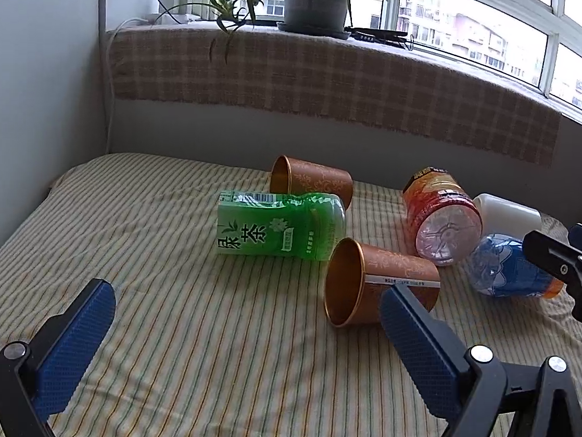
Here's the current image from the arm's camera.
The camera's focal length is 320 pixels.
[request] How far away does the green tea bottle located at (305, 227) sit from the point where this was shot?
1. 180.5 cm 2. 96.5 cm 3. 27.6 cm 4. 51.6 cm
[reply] 3.
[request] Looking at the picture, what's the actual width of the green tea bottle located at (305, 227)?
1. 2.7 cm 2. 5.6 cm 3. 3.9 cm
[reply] 2.
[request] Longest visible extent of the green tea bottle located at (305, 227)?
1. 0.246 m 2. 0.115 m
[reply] 2.
